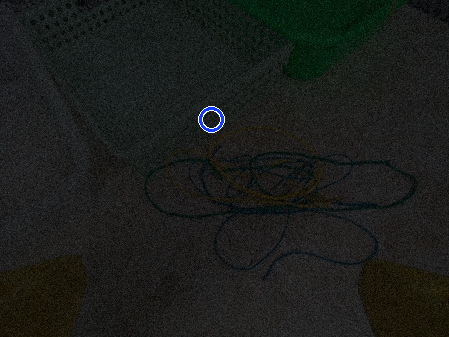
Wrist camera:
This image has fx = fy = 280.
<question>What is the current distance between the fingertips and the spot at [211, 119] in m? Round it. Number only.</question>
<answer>0.26</answer>
